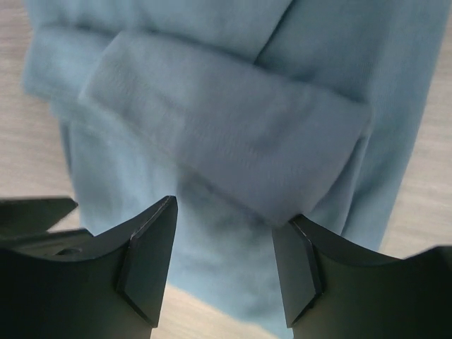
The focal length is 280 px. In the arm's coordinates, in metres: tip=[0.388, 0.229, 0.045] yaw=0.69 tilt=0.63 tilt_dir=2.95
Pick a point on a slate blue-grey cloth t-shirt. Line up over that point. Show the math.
Slate blue-grey cloth t-shirt: at (234, 162)
Spot straight below the gripper: (223, 200)
Error right in the image: about 0.013 m
Error up in the image: about 0.030 m
Image right, in the arm's axes = (cos(yaw), sin(yaw)) = (cos(0.69), sin(0.69)) = (0.771, 0.637)
Image up, in the arm's axes = (-sin(yaw), cos(yaw)) = (-0.637, 0.771)
Move = error right * image right + error up * image up = 0.013 * (0.771, 0.637) + 0.030 * (-0.637, 0.771) = (-0.009, 0.031) m
Target = tip + move = (0.388, 0.229) + (-0.009, 0.031) = (0.379, 0.260) m
Length of the move = sqrt((-0.009)^2 + 0.031^2) = 0.032 m
Lined up to begin with (within 0.02 m)? 0.032 >= 0.02, so no
